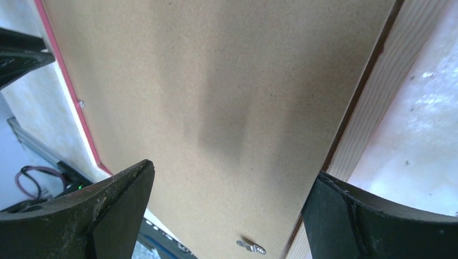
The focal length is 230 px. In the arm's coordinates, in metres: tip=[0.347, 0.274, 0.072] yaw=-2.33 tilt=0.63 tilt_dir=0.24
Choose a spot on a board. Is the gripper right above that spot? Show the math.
Board: pixel (216, 108)
Spot straight below the gripper: (243, 142)
Error right in the picture ≈ -0.025 m
Error up in the picture ≈ 0.020 m
Picture right, in the arm's axes = (cos(yaw), sin(yaw)) = (cos(-2.33), sin(-2.33)) = (-0.688, -0.725)
Picture up, in the arm's axes = (-sin(yaw), cos(yaw)) = (0.725, -0.688)
Move = error right * picture right + error up * picture up = -0.025 * (-0.688, -0.725) + 0.020 * (0.725, -0.688) = (0.032, 0.004) m
Goal = tip + move = (0.347, 0.274) + (0.032, 0.004) = (0.379, 0.278) m
Distance to move = sqrt(0.032^2 + 0.004^2) = 0.032 m
Lined up (within 0.02 m)? 0.032 >= 0.02, so no
